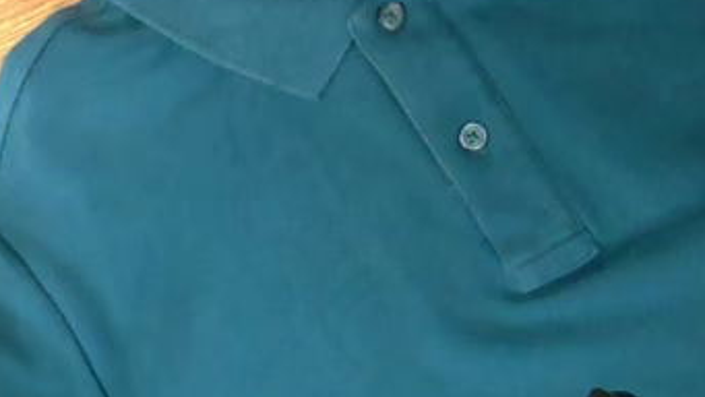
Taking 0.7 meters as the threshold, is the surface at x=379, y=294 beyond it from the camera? no
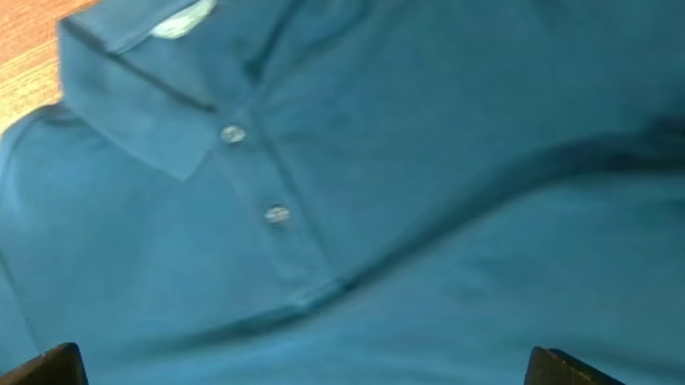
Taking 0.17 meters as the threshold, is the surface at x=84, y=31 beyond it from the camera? yes
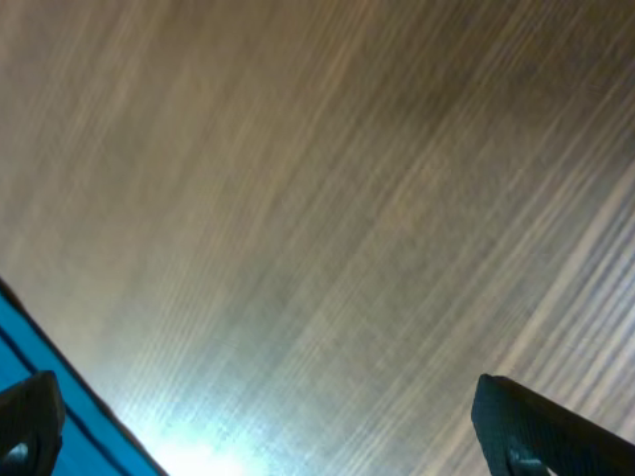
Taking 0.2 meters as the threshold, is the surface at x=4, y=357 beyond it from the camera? yes
